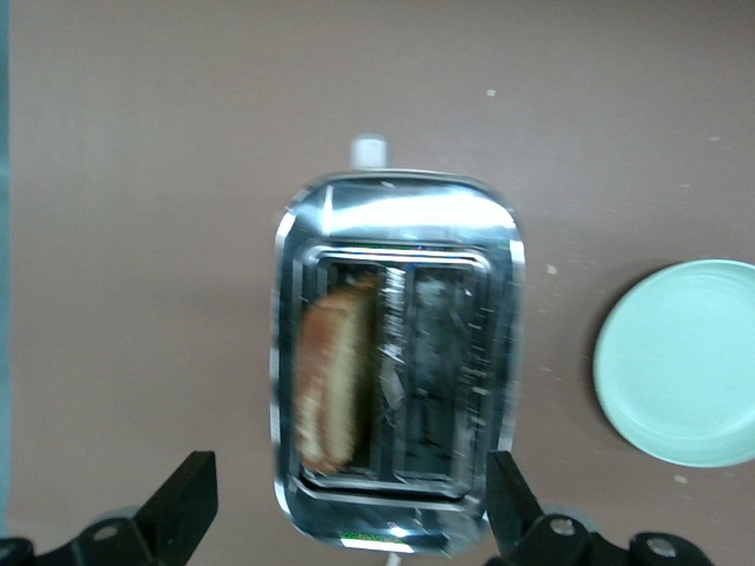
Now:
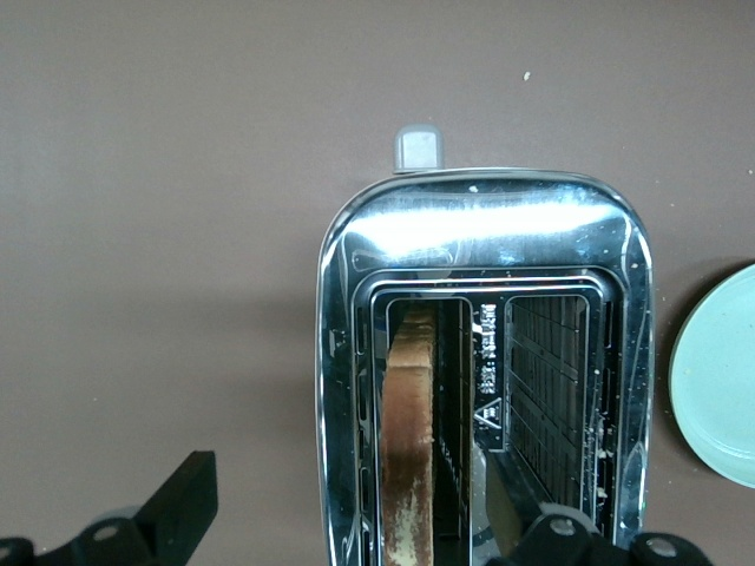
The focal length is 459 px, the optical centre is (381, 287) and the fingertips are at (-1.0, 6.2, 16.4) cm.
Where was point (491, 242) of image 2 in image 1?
[398, 223]
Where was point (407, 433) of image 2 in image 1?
[315, 346]
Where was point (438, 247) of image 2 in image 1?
[360, 224]
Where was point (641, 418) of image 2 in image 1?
[507, 364]
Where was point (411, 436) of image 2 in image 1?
[316, 349]
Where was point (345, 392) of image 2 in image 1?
[290, 325]
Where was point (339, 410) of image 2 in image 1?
[285, 339]
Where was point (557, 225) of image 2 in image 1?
[447, 214]
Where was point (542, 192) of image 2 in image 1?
[436, 189]
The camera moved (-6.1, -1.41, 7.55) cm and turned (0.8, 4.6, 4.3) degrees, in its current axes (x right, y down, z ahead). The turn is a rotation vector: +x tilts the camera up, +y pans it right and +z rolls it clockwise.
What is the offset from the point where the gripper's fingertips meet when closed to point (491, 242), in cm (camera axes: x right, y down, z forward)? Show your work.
In image 1: (398, 223)
Lens distortion: small
Without the rotation = (398, 223) rotated by (-0.8, -4.6, -4.3) degrees = (357, 230)
Parallax in x = 357 − 491 = -134 px
Pixels from centre = 357 − 381 = -24 px
Depth = (focal length × move right − pixels from centre × move ahead) / parallax = (459 × (-6.1) − (-24) × 7.55) / (-134) = (-2799.9 − (-181.2)) / (-134) = -2618.7 / (-134) = 19.5 cm
Right of the camera = (x − centre x) × depth / focal length = (491 − 381) × 19.5 / 459 = 4.7 cm
Down from the camera = (y − centre y) × depth / focal length = (242 − 287) × 19.5 / 459 = -1.9 cm
Offset = (right, down, depth) − fingertips = (4.7, -1.9, 19.5) − (-1.0, 6.2, 16.4) = (5.7, -8.1, 3.1) cm
Between the fingers? no
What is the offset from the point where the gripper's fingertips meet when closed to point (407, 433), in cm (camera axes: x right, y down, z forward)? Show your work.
In image 1: (315, 346)
Lens distortion: small
Without the rotation = (315, 346) rotated by (-0.8, -4.6, -4.3) degrees = (282, 360)
Parallax in x = 282 − 407 = -125 px
Pixels from centre = 282 − 381 = -99 px
Depth = (focal length × move right − pixels from centre × move ahead) / parallax = (459 × (-6.1) − (-99) × 7.55) / (-125) = (-2799.9 − (-747.45)) / (-125) = -2052.45 / (-125) = 16.4 cm
Right of the camera = (x − centre x) × depth / focal length = (407 − 381) × 16.4 / 459 = 0.9 cm
Down from the camera = (y − centre y) × depth / focal length = (433 − 287) × 16.4 / 459 = 5.2 cm
Offset = (right, down, depth) − fingertips = (0.9, 5.2, 16.4) − (-1.0, 6.2, 16.4) = (1.9, -1.0, 0.0) cm
Between the fingers? yes
